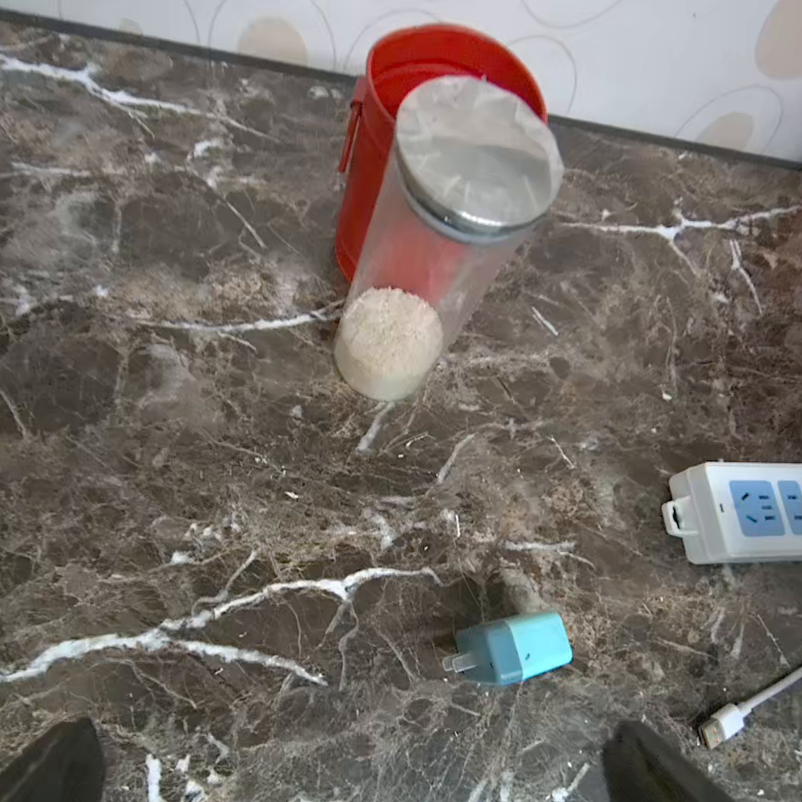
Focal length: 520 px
**Question:** Suppose the red canister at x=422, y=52 and the power strip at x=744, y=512 swapped spots. In the image, which side of the power strip would the red canister then be on: right or left?
[A] left
[B] right
**Answer:** B

**Question:** Would turning the camera left swing it toward or away from the power strip?
[A] away from
[B] toward
**Answer:** A

**Question:** Which direction, left or right, do you sweep the red canister to get it farther from the gripper, as the camera sees it?
[A] left
[B] right
**Answer:** B

**Question:** Which side of the photo, top or bottom, should a crop start from so that the power strip disappears before the red canister?
[A] top
[B] bottom
**Answer:** B

**Question:** If the photo is rotated 90 degrees clockwise, which ends up farther right: the power strip or the red canister?
[A] the power strip
[B] the red canister
**Answer:** B

